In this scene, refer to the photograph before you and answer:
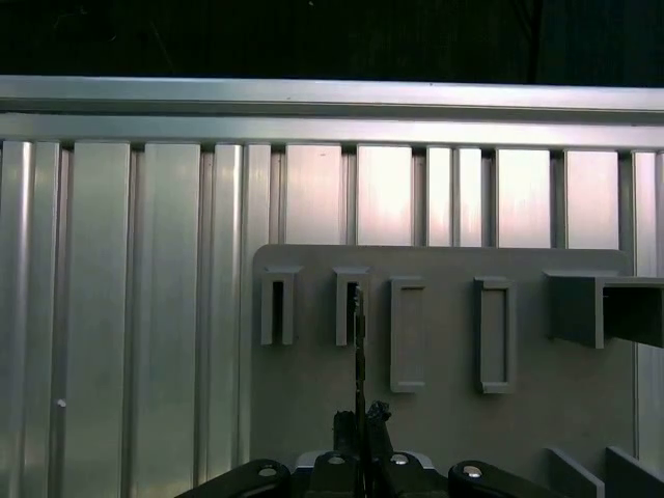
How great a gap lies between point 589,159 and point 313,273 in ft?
0.56

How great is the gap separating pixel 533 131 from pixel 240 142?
165 millimetres

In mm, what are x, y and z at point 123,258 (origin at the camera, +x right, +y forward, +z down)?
(-113, 224, 2)

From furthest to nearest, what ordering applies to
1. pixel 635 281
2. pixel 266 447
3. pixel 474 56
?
pixel 474 56 > pixel 266 447 > pixel 635 281

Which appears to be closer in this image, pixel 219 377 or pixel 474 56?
pixel 219 377

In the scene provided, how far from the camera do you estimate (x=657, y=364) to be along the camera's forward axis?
0.23 meters

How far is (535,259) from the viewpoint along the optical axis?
222mm

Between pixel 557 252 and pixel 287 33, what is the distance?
0.99m

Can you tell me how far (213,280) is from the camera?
225 mm

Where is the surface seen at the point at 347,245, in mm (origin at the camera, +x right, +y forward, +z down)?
(9, 221, -5)

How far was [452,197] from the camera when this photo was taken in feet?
0.75

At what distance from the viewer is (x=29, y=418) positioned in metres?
0.22

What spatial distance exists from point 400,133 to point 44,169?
0.20 m

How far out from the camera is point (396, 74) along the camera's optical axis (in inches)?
39.94

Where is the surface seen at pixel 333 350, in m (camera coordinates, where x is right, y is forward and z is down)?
(0.002, 0.219, 0.051)

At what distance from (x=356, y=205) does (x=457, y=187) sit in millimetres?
57

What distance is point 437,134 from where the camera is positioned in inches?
9.03

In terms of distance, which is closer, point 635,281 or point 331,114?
point 635,281

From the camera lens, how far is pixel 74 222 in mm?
224

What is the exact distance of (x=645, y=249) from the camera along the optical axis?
23.0 cm

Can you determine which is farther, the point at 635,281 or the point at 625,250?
the point at 625,250

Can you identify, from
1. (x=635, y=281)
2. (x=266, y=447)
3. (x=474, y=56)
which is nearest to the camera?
(x=635, y=281)
